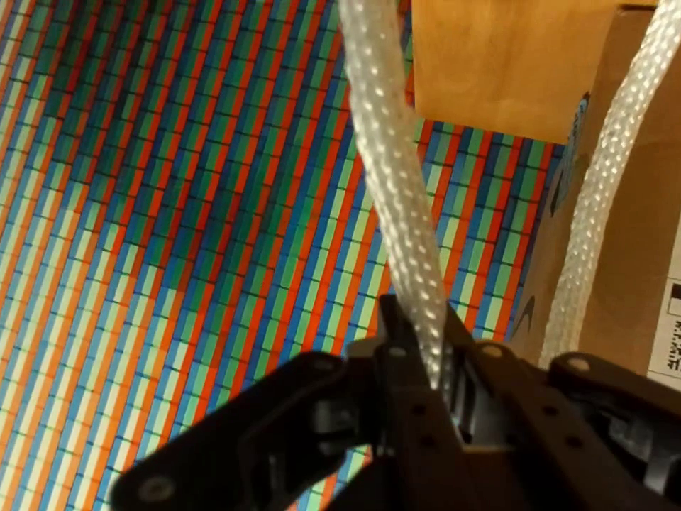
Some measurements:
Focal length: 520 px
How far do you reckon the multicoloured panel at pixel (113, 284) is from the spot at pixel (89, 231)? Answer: 0.090 m
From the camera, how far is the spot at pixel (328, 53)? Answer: 0.749 m
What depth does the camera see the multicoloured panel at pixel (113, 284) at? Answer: 0.747 m
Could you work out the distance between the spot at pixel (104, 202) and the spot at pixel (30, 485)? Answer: 0.420 m
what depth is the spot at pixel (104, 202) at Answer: 0.764 m
